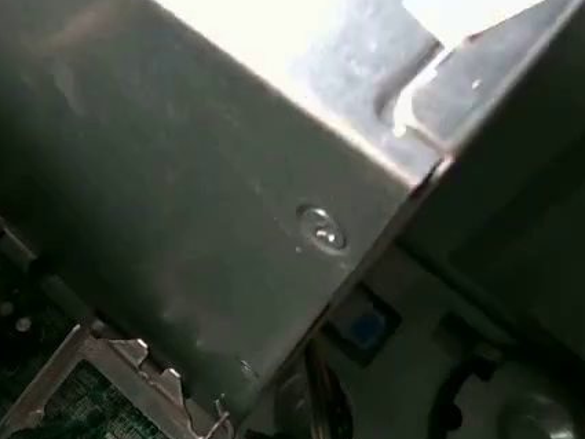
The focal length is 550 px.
foreground pick, pixel (43,326) vs pixel (494,95): pixel (494,95)
depth to pixel (322,438): 15.5 centimeters
pixel (92,234) z-depth: 12.1 centimeters
d(pixel (494,95), pixel (43,326)): 16.0 centimeters
3D dist pixel (441,270) to pixel (292,222): 16.5 centimeters
